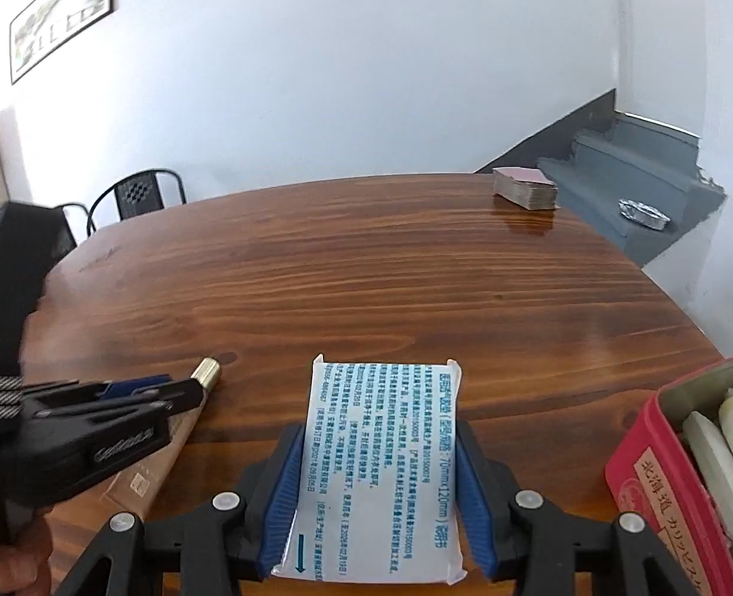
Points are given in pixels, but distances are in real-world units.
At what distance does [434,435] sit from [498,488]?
0.098 ft

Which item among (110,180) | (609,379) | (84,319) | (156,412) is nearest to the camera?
(156,412)

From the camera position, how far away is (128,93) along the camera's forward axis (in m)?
1.516

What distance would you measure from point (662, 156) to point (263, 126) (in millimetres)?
1894

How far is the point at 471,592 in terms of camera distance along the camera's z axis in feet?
0.376

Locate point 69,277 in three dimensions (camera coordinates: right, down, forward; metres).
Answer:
(-0.512, -0.052, 0.476)

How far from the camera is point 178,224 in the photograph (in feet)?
1.916

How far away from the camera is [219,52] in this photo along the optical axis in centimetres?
143.8

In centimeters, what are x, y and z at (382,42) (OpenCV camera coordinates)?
(6.6, -121.7, 142.2)

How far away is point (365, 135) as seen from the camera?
1.686 m

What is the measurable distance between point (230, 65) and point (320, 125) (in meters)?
0.588

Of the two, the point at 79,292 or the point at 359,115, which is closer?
the point at 79,292

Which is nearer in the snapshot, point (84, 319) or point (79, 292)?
point (84, 319)

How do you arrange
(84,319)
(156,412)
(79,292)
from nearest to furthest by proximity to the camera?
(156,412) → (84,319) → (79,292)

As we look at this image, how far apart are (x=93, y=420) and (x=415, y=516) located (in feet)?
0.390

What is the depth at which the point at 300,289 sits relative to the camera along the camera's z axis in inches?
13.44

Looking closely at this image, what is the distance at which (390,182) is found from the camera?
2.133ft

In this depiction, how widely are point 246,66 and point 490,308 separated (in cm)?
181.9

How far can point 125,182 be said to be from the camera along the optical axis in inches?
62.52

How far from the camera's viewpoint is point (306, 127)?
1671mm

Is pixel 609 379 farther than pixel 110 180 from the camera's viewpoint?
No

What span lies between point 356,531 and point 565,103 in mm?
2041

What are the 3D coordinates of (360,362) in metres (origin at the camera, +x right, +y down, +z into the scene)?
(-0.004, 0.044, 0.250)
